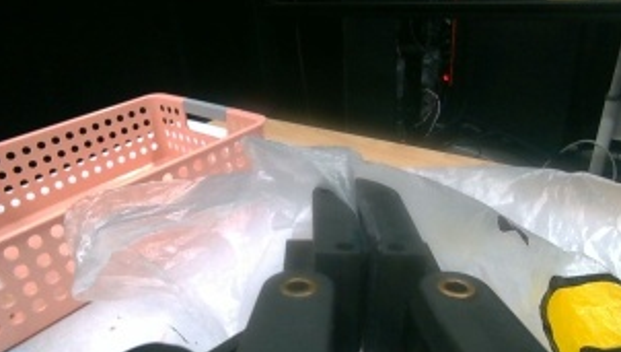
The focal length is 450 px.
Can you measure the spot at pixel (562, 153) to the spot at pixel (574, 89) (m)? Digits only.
0.225

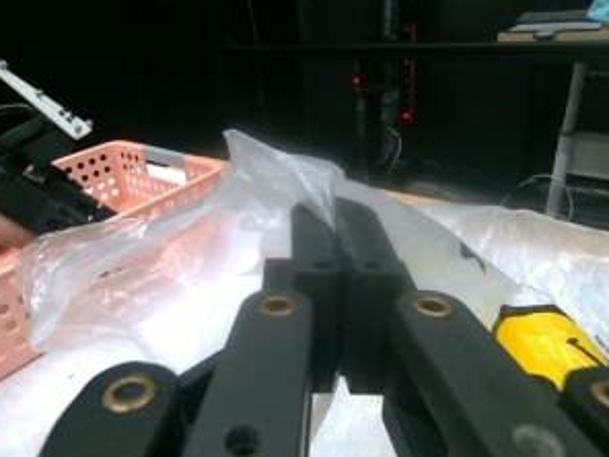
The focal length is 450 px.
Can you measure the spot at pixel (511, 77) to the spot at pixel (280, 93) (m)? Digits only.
0.804

